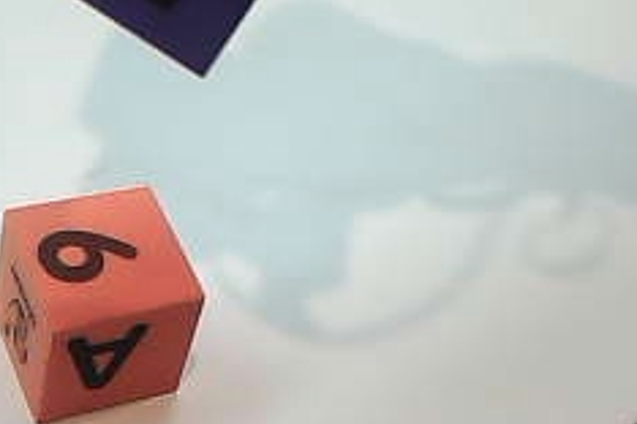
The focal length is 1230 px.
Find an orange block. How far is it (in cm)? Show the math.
Position in the image: (99, 297)
Edges: (73, 199), (122, 400)
Apparent size = √((122 − 73)² + (400 − 199)²) = 207 px
True size ≈ 6.8 cm
Depth = focal length × true size ÷ apparent size = 1230 × 6.8 ÷ 207 = 40.4 cm
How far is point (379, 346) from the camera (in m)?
0.46
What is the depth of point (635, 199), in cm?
55.5
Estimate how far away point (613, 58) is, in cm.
63.2
